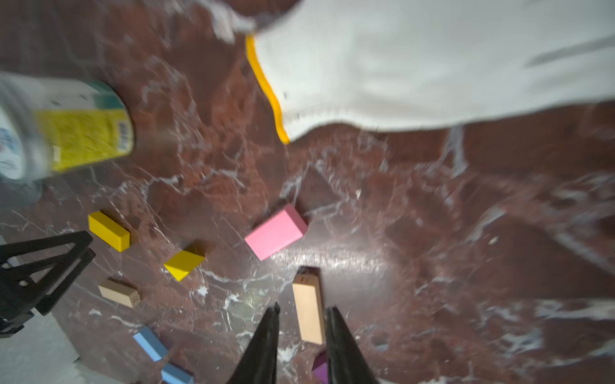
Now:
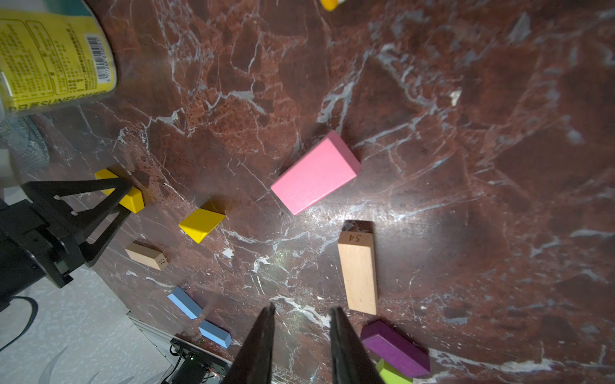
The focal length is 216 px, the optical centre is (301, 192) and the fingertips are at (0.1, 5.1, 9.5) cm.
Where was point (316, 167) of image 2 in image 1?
[277, 227]
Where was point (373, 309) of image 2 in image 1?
[320, 340]
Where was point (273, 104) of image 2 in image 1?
[250, 182]
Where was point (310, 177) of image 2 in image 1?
[273, 233]
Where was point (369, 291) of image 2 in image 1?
[316, 324]
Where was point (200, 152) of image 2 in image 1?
[191, 206]
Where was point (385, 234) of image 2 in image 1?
[326, 277]
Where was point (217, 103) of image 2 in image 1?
[210, 175]
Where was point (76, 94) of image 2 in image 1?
[99, 159]
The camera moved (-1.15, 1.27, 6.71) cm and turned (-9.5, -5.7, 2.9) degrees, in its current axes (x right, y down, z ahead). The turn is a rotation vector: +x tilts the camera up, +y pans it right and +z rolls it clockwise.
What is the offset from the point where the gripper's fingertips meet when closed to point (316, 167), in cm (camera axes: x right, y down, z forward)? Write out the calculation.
Match in image 1: (277, 227)
Lens distortion: small, but non-square pixels can throw off triangulation
Estimated depth ≈ 14.1 cm
Right of the camera = (x − centre x) × depth / focal length = (316 − 301) × 14.1 / 216 = 1.0 cm
Down from the camera = (y − centre y) × depth / focal length = (167 − 192) × 14.1 / 216 = -1.6 cm
From the fingertips = (right, down, depth) − fingertips = (1.0, -1.6, 14.1) − (0.1, 5.1, 9.5) = (0.9, -6.7, 4.6) cm
Is that point where the fingertips would close? no
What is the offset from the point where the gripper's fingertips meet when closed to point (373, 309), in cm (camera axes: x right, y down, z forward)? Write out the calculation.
Match in image 1: (320, 340)
Lens distortion: small
Corrected for the turn = (320, 340) rotated by (9.5, 5.7, -2.9) degrees = (345, 292)
Shift in x = 345 − 373 = -28 px
Pixels from centre = 345 − 301 = 44 px
Depth = (focal length × move right − pixels from centre × move ahead) / shift = (216 × (-1.15) − 44 × 6.71) / (-28) = (-248.4 − 295.24) / (-28) = -543.64 / (-28) = 19.4 cm
Right of the camera ≈ 6.4 cm
Down from the camera ≈ 9.9 cm
From the fingertips = (right, down, depth) − fingertips = (6.4, 9.9, 19.4) − (0.1, 5.1, 9.5) = (6.3, 4.8, 9.9) cm
Is that point where the fingertips would close? no
